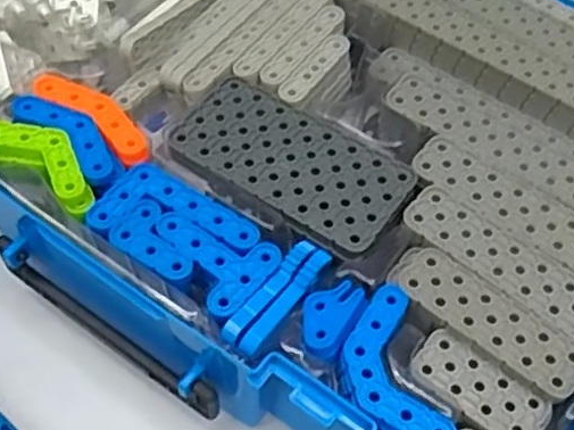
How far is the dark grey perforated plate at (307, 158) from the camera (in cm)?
31.3
